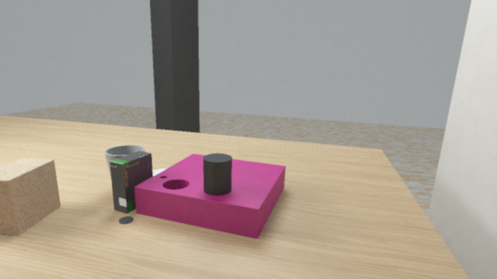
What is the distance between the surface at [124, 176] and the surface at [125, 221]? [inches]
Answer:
Approx. 2.6 inches.
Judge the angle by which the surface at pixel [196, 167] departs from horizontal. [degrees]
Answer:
Approx. 0°.
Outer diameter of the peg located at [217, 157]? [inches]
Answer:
Approx. 1.7 inches.
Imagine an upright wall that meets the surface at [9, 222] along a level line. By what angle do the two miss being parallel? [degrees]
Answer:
Approx. 0°.
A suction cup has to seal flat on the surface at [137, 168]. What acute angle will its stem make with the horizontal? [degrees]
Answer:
Approx. 0°.
